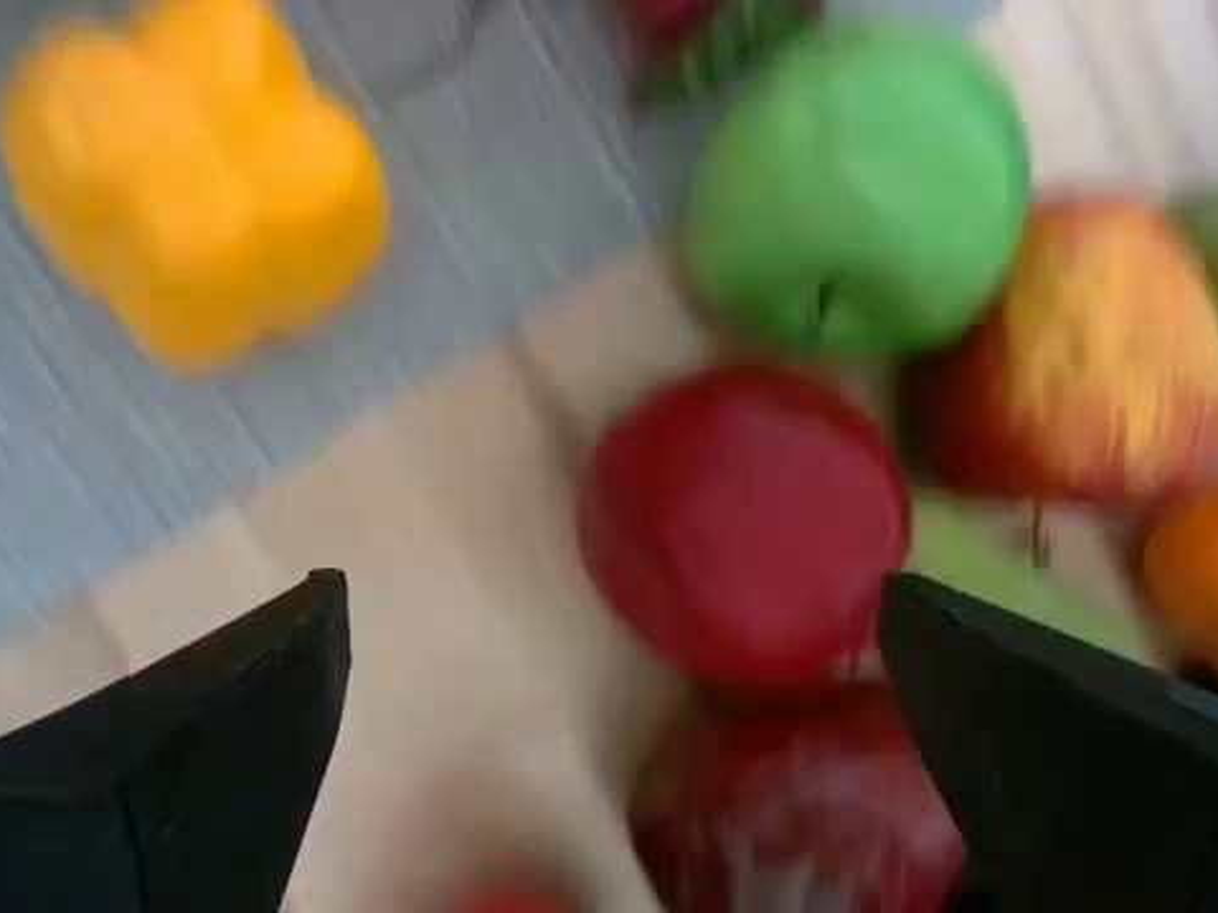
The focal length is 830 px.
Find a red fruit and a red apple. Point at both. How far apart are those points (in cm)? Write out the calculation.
Red fruit: at (744, 503), depth: about 18.1 cm
Red apple: at (1082, 396), depth: about 19.8 cm
Gap across the image: about 9.0 cm
Depth gap = 19.8 - 18.1 = 1.7 cm
Straight-line distance = sqrt(gap across the image^2 + depth gap^2) = sqrt(9.0^2 + 1.7^2) = 9.2 cm
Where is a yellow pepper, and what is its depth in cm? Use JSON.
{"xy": [191, 163], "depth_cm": 15.0}
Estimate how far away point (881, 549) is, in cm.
18.5
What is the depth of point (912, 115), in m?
0.18
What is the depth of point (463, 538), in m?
0.23
